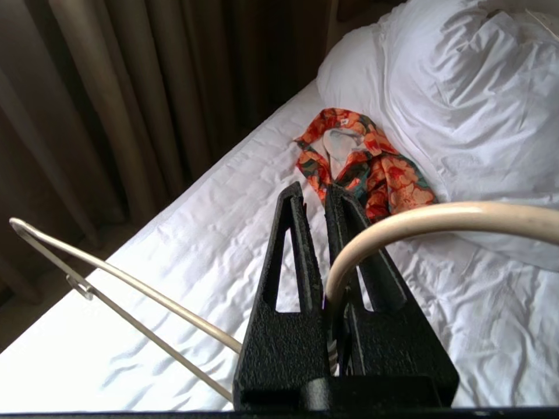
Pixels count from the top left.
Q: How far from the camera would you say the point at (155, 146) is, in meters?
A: 1.664 m
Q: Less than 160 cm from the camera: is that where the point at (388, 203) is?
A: Yes
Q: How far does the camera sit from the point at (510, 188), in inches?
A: 30.0 in
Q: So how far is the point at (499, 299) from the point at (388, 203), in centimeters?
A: 30.0 cm
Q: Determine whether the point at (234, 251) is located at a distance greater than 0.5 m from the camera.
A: Yes
